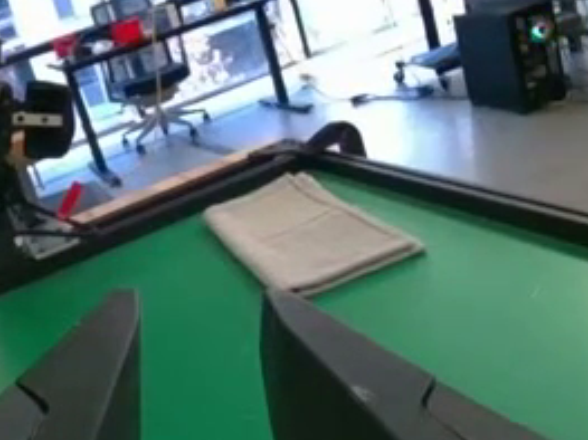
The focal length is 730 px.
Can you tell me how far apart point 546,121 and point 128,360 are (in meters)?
2.67

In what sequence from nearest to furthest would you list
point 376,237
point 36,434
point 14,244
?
1. point 36,434
2. point 376,237
3. point 14,244

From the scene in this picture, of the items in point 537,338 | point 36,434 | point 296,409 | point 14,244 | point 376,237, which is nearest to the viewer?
point 36,434

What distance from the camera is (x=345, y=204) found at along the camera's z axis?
628 millimetres

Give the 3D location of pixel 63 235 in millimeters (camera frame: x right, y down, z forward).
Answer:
(-232, 16, 709)

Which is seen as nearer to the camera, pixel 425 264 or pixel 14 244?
pixel 425 264

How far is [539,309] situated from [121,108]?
337.1 cm

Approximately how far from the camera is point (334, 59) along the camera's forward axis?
4.03m

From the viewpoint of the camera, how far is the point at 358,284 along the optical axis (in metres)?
0.51

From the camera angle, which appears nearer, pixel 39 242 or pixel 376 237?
pixel 376 237

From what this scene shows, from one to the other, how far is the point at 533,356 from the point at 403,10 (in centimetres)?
378.3

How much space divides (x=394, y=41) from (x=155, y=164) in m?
1.54

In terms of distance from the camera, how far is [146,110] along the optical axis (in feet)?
11.95

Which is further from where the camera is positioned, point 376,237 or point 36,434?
point 376,237

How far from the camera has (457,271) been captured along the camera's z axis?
488 millimetres

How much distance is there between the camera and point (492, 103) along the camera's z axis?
287.4 cm

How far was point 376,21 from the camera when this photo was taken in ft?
13.45

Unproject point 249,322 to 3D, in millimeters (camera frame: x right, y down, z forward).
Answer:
(-32, 70, 503)

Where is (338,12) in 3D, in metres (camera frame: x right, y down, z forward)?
(0.221, -1.109, 3.983)

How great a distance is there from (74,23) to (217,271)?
3.34 m

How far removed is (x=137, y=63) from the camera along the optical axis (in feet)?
11.59

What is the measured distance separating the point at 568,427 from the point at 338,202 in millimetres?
318

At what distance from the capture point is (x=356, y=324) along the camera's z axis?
0.46m
